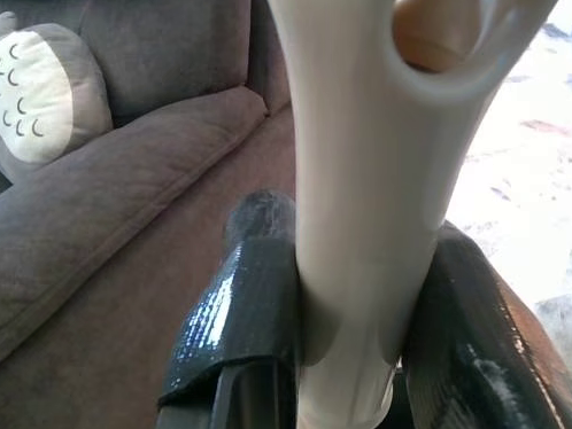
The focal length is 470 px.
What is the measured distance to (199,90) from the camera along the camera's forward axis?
32.11 inches

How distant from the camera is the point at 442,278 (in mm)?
68

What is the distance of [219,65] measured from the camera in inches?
32.01

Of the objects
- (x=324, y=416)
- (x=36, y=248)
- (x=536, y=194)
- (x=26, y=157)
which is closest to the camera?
(x=324, y=416)

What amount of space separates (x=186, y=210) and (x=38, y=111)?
11.72 inches

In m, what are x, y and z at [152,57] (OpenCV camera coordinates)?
(-0.231, -0.272, 0.802)

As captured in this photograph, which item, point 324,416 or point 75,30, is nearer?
point 324,416

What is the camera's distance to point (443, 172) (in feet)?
0.198

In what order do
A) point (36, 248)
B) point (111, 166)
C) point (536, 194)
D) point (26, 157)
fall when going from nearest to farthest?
point (36, 248) < point (111, 166) < point (26, 157) < point (536, 194)

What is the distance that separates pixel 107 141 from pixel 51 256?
9.01 inches

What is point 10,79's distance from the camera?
30.66 inches

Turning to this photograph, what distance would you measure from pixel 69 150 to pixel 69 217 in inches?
8.96

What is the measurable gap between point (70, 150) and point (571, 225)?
1181 mm

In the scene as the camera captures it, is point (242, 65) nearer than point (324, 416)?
No

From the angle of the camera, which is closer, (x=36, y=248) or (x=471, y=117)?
(x=471, y=117)

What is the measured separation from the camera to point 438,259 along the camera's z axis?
0.072 meters

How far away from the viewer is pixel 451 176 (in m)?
0.061

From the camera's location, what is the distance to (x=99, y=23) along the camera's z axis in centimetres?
84.2

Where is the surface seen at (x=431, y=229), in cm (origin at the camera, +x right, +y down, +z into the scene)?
(2.1, 0.2, 6.6)

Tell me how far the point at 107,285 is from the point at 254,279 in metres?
0.599

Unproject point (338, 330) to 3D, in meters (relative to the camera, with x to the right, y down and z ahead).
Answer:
(0.009, 0.019, 0.076)

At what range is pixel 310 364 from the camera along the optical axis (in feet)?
0.276

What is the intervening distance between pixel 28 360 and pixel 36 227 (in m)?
0.149
